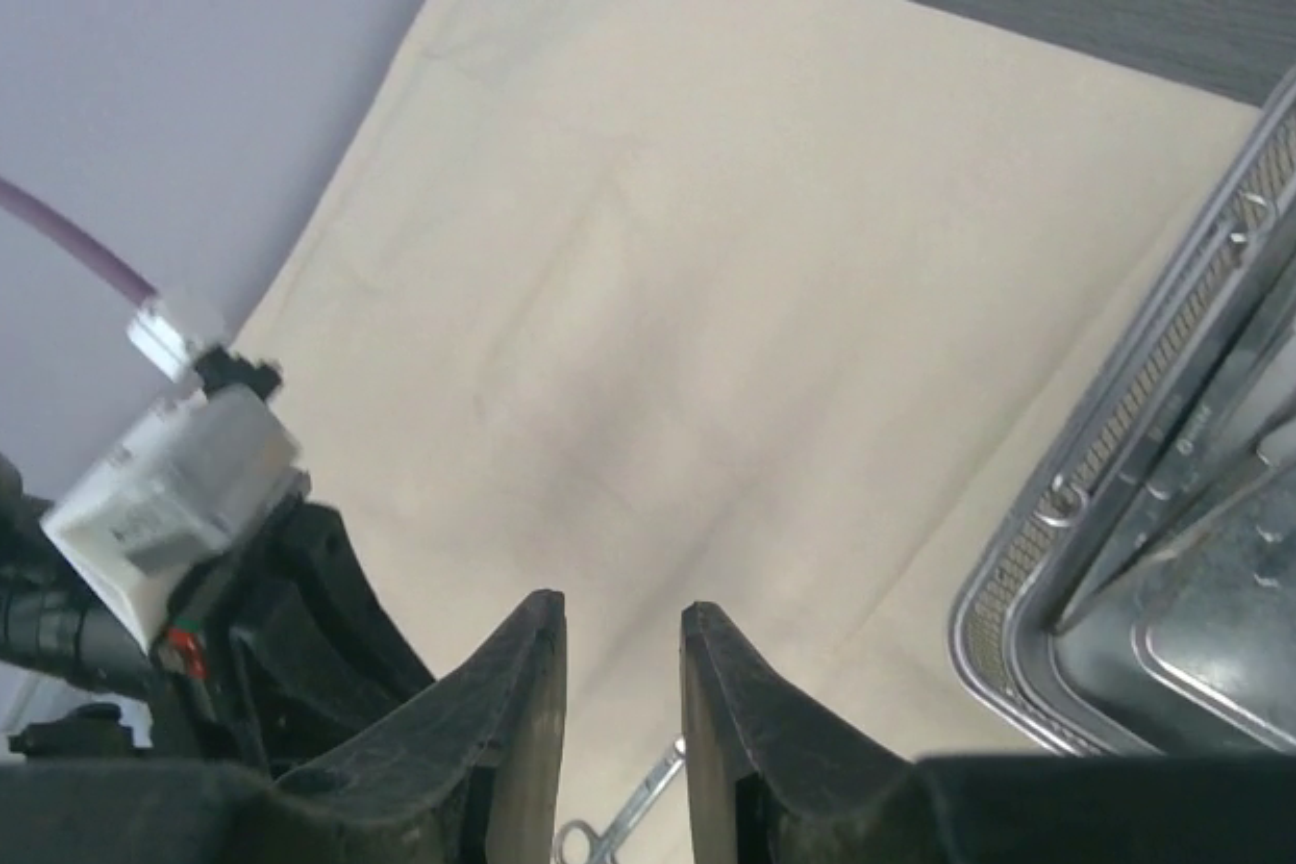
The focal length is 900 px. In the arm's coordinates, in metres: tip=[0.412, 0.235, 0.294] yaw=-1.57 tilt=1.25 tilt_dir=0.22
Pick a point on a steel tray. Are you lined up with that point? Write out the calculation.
Steel tray: pixel (1253, 581)
Spot straight below the gripper: (987, 723)
Gap right in the picture ≈ 0.099 m
Gap up in the picture ≈ 0.045 m
Picture right, in the arm's axes = (cos(yaw), sin(yaw)) = (cos(-1.57), sin(-1.57)) = (0.001, -1.000)
Picture up, in the arm's axes = (-sin(yaw), cos(yaw)) = (1.000, 0.001)
Move = gap right × picture right + gap up × picture up = 0.099 × (0.001, -1.000) + 0.045 × (1.000, 0.001) = (0.045, -0.099) m
New position = tip + move = (0.412, 0.235) + (0.045, -0.099) = (0.457, 0.136) m
Length of the move = √(0.045² + (-0.099)²) = 0.109 m
Lined up (within 0.02 m)? 0.109 ≥ 0.02, so no
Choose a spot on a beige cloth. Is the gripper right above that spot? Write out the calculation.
Beige cloth: pixel (730, 255)
Spot straight below the gripper: (987, 723)
Gap right in the picture ≈ -0.105 m
Gap up in the picture ≈ 0.252 m
Picture right, in the arm's axes = (cos(yaw), sin(yaw)) = (cos(-1.57), sin(-1.57)) = (0.001, -1.000)
Picture up, in the arm's axes = (-sin(yaw), cos(yaw)) = (1.000, 0.001)
Move = gap right × picture right + gap up × picture up = -0.105 × (0.001, -1.000) + 0.252 × (1.000, 0.001) = (0.252, 0.105) m
New position = tip + move = (0.412, 0.235) + (0.252, 0.105) = (0.664, 0.340) m
Length of the move = √(0.252² + 0.105²) = 0.273 m
Lined up (within 0.02 m)? 0.273 ≥ 0.02, so no
